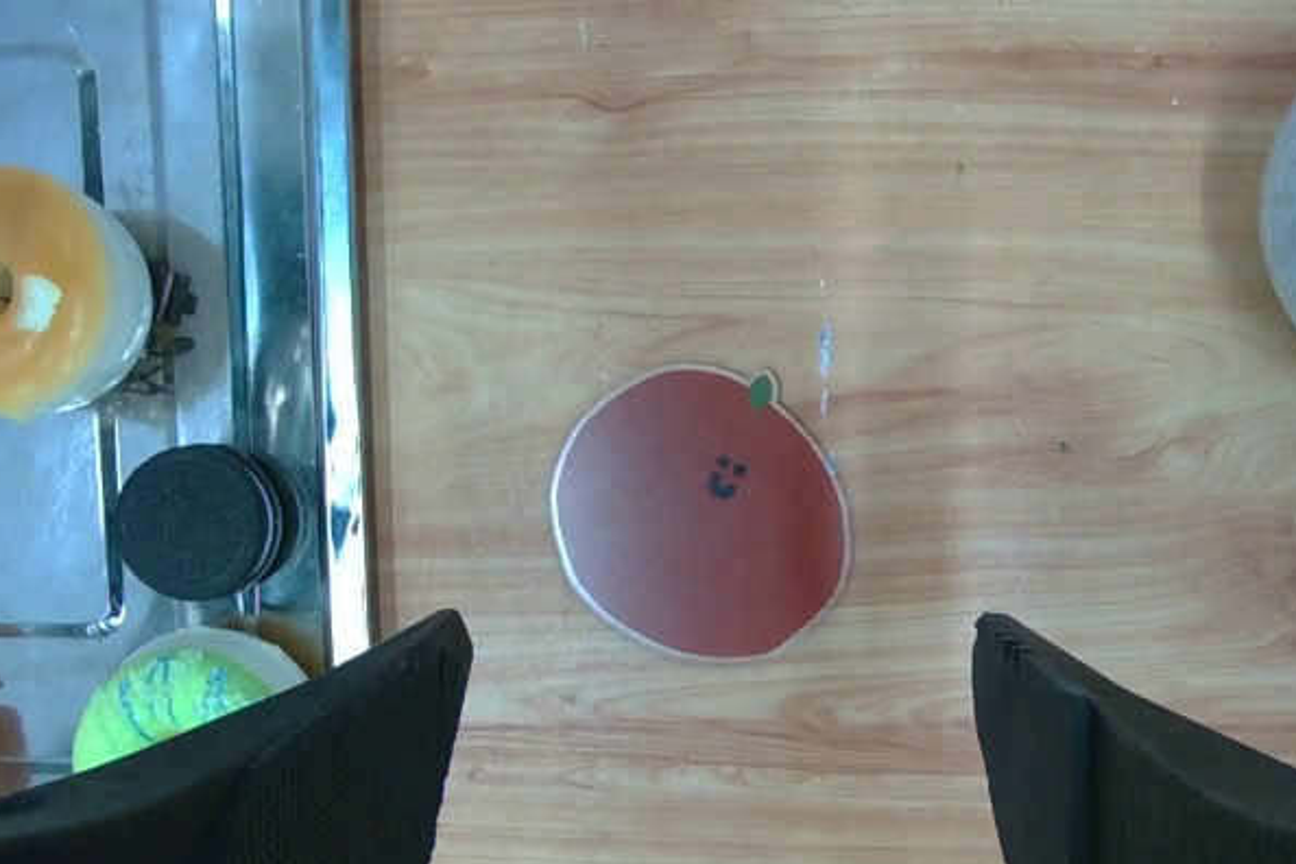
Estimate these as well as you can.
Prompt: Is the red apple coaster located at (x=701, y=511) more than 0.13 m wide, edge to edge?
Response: no

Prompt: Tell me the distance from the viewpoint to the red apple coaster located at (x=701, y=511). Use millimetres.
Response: about 270 mm

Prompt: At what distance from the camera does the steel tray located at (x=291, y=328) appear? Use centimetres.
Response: about 27.6 cm

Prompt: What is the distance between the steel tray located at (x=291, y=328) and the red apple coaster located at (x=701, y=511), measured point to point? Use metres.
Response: about 0.134 m

